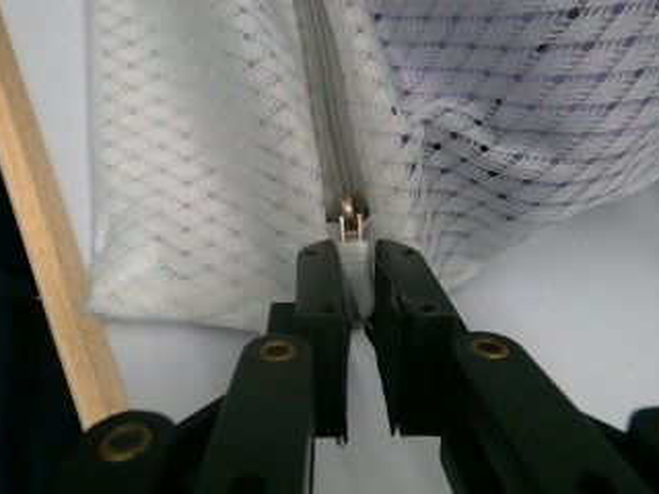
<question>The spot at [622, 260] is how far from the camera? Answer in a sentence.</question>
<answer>The spot at [622, 260] has a depth from the camera of 6.0 inches.</answer>
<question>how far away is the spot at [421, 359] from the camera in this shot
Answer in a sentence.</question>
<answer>In camera coordinates, the spot at [421, 359] has a depth of 2.9 inches.</answer>
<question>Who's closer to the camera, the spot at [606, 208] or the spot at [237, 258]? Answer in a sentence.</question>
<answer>Between the spot at [606, 208] and the spot at [237, 258], the lens is nearest to the spot at [237, 258].</answer>
